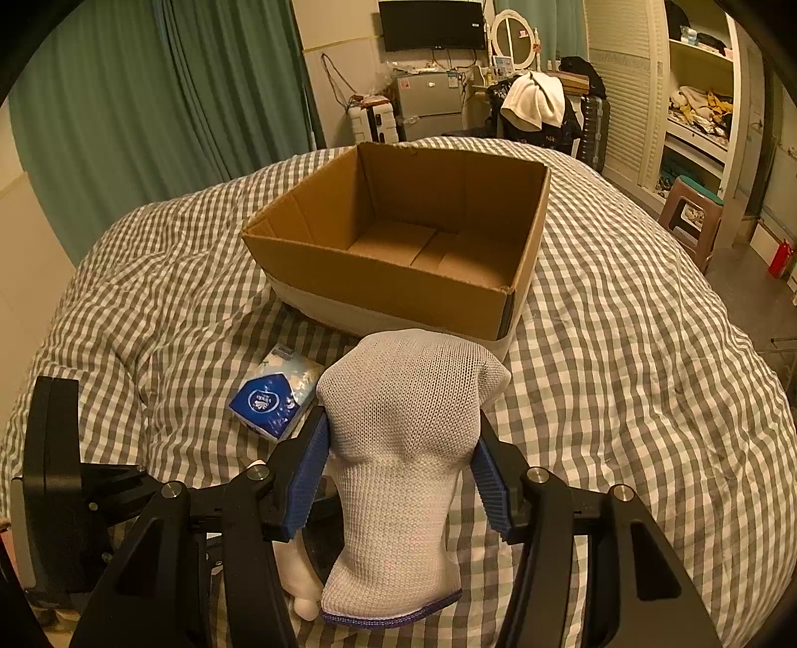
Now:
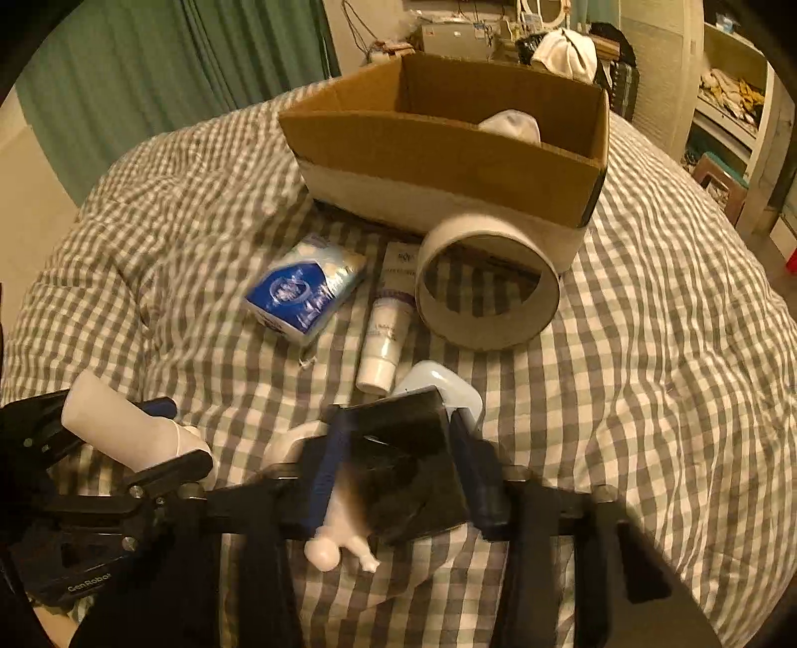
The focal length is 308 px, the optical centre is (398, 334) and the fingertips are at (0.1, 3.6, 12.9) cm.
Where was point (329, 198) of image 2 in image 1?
[293, 304]
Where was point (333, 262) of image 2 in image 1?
[297, 374]
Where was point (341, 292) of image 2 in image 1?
[305, 401]
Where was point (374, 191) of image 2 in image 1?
[326, 307]
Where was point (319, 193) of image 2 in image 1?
[284, 299]
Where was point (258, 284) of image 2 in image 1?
[238, 390]
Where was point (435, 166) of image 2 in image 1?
[372, 293]
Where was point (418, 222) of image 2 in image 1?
[366, 332]
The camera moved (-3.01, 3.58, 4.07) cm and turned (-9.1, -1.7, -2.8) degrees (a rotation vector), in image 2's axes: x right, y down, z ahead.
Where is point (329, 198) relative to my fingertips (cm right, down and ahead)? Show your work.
In image 1: (293, 304)
Lens distortion: too large to triangulate
Estimated depth ≈ 22.6 cm
Right of the camera ≈ -5.6 cm
Down from the camera ≈ -11.0 cm
Offset = (right, down, depth) - fingertips = (-5.6, -11.0, 22.6) - (0.1, 3.6, 12.9) = (-5.7, -14.6, 9.7) cm
Between the fingers? no
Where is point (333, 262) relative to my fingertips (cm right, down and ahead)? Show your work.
In image 1: (297, 374)
Lens distortion: small
Corrected for the turn = (297, 374) rotated by (9.1, 1.7, 2.8) degrees = (307, 320)
Disparity in y = 320 - 262 = 58 px
Pixels from centre = 320 - 334 = -14 px
Depth = (focal length · move down - pixels from centre · move ahead) / disparity = (308 · 3.58 - (-14) · 4.07) / 58 = (1102.64 - (-56.98)) / 58 = 1159.62 / 58 = 20.0 cm
Right of the camera ≈ -4.4 cm
Down from the camera ≈ -4.8 cm
Offset = (right, down, depth) - fingertips = (-4.4, -4.8, 20.0) - (0.1, 3.6, 12.9) = (-4.5, -8.4, 7.1) cm
Between the fingers? no
